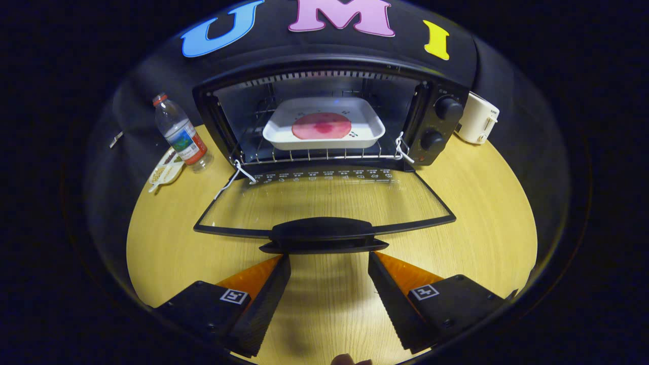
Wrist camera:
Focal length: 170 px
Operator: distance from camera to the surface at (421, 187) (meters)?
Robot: 0.248
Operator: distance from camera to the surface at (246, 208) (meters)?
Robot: 0.231
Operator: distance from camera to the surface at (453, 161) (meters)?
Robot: 0.289
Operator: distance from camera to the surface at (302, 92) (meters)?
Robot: 0.316
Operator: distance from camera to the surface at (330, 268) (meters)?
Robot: 0.179
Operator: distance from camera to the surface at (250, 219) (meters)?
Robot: 0.219
